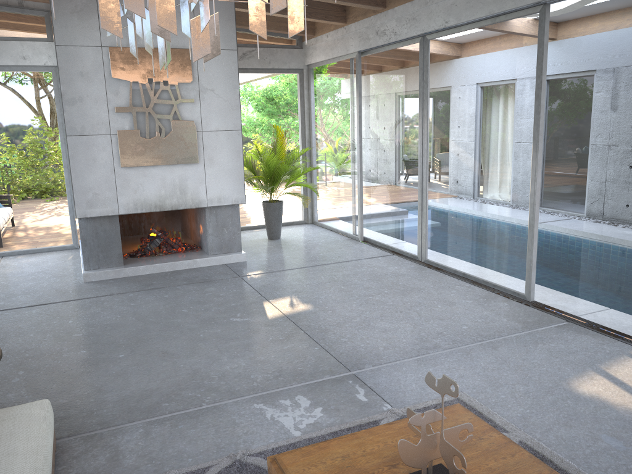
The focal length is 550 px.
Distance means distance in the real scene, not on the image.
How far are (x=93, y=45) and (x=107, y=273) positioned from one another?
261cm

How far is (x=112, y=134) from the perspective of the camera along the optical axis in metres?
6.34

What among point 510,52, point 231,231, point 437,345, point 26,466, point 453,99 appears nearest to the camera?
point 26,466

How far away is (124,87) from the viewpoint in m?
6.30

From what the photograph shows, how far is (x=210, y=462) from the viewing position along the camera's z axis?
2932 mm

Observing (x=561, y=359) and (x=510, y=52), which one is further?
(x=510, y=52)

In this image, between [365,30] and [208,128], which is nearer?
[208,128]

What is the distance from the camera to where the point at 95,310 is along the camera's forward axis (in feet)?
17.9

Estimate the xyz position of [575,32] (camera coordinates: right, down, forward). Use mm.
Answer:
(4472, -3525, 9430)

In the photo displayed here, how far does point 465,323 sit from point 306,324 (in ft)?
4.61

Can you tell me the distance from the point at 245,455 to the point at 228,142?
183 inches

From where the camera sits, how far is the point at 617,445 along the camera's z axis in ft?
9.80

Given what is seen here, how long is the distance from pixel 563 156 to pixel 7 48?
9.12 metres

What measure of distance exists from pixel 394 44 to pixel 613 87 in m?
4.17

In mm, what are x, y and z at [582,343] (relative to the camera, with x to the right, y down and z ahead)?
(2111, 844, 4338)

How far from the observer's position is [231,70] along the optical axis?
22.2ft

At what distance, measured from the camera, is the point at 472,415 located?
2675 millimetres

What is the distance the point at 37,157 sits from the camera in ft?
26.2

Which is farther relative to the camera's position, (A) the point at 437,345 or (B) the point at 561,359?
(A) the point at 437,345

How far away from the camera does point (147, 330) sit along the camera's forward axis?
16.1 ft

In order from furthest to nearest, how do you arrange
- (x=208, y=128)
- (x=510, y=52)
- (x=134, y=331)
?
(x=208, y=128)
(x=510, y=52)
(x=134, y=331)

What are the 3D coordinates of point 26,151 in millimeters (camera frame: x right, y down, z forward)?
(-4175, -1234, 7903)

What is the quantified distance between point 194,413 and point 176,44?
15.1ft
